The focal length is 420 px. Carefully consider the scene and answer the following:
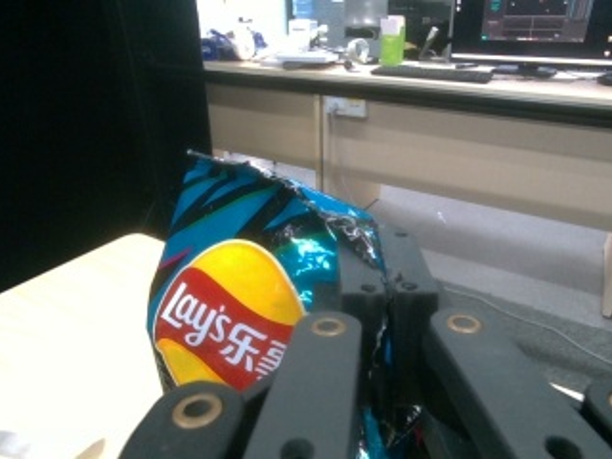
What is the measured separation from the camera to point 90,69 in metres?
1.281

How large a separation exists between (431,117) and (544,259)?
856mm

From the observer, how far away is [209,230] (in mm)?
153

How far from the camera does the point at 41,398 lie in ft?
1.380

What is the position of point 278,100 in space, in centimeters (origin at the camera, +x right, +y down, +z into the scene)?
(-11.2, -53.3, 172.7)

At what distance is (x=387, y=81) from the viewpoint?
4.548 ft

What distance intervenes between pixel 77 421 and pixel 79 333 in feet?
0.436

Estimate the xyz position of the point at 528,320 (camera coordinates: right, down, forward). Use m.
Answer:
(0.790, 0.322, 1.420)

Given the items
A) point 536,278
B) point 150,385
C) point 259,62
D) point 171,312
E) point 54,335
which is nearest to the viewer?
point 171,312

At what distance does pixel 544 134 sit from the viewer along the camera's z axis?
4.153ft

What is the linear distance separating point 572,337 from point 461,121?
0.820 meters

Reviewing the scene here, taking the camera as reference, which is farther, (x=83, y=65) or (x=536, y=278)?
(x=536, y=278)

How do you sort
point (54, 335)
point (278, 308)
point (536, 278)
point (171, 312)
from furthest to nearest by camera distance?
point (536, 278)
point (54, 335)
point (171, 312)
point (278, 308)

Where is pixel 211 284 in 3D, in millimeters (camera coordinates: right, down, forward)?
(-31, 18, 140)

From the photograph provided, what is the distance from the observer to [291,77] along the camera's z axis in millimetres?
1201

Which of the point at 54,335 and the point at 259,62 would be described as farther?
the point at 259,62

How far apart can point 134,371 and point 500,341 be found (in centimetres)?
45.3

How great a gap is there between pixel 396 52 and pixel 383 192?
83.9 centimetres

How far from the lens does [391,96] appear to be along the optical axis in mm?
992

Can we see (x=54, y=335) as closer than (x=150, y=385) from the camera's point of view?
No

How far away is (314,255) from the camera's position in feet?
0.376

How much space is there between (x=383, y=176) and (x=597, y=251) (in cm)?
105.6

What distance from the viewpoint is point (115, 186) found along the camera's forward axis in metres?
1.443
